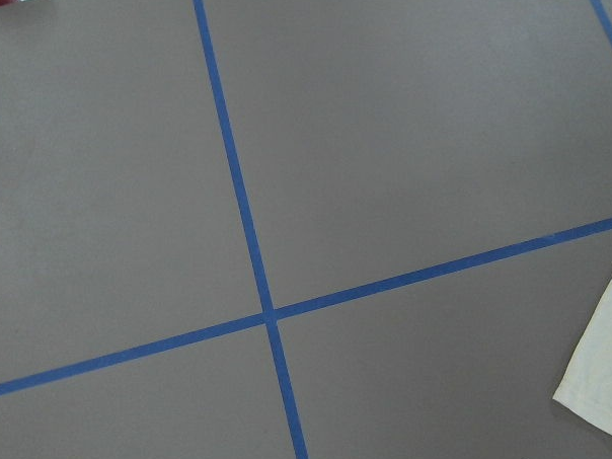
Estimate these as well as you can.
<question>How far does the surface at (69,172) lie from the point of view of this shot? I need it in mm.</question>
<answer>Around 467 millimeters.</answer>
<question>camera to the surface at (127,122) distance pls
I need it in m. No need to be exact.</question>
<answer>I'd say 0.48 meters.</answer>
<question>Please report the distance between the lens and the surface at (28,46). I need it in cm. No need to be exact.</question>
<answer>It's 50 centimeters away.</answer>
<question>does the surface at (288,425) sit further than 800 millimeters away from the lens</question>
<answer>no</answer>
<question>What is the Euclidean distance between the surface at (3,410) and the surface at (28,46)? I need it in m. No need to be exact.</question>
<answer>I'd say 0.37 meters.</answer>
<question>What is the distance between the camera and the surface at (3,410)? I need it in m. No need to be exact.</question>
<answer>0.42 meters, roughly.</answer>
